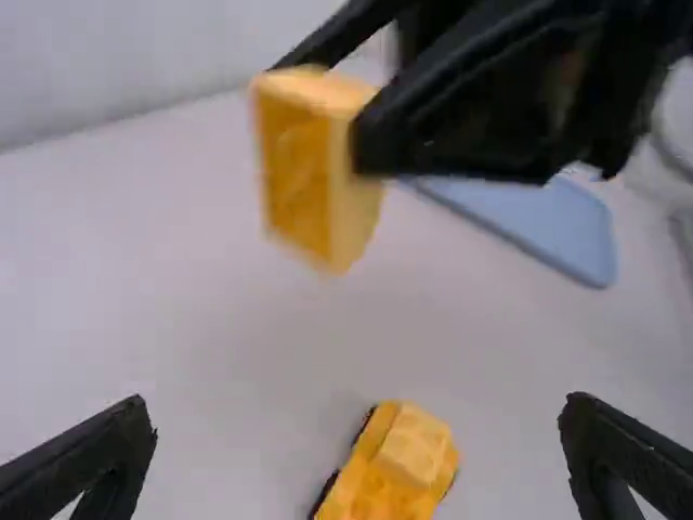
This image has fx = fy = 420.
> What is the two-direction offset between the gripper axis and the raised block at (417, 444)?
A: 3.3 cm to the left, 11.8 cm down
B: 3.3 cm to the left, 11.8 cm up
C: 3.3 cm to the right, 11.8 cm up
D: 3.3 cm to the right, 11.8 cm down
D
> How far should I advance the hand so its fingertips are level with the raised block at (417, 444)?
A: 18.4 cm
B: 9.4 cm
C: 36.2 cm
B
